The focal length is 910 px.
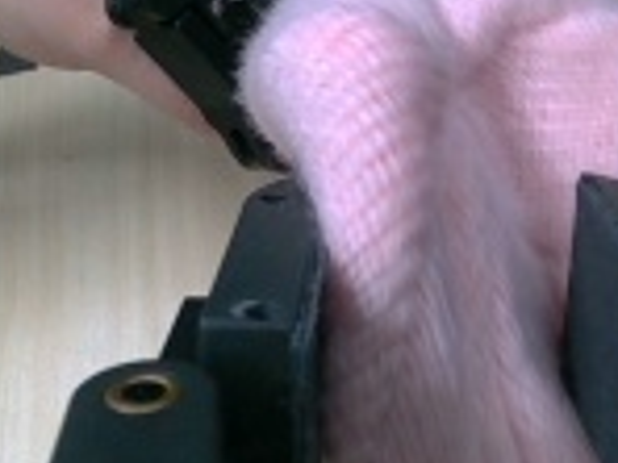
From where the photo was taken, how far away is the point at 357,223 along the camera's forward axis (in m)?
0.090

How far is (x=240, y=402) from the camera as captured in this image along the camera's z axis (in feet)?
0.248

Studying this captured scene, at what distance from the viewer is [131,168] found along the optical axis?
0.373 meters

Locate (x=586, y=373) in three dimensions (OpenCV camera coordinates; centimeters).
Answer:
(3.0, 1.5, 9.6)

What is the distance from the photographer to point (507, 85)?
119mm

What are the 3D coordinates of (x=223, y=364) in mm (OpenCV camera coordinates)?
(-7, 11, 75)

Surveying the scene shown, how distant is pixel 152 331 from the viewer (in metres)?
0.327

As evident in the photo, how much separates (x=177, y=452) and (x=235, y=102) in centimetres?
19.8

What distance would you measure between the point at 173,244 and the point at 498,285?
25.6 cm

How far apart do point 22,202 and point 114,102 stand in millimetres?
58

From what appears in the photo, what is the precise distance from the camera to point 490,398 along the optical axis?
0.096 meters

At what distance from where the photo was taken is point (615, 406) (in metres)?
0.087

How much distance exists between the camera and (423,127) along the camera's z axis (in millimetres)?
94

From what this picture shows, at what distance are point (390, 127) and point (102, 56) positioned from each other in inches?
7.92

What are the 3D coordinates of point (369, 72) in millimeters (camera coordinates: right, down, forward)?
(6, -16, 93)

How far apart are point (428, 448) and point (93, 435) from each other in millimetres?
37

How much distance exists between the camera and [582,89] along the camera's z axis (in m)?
0.118
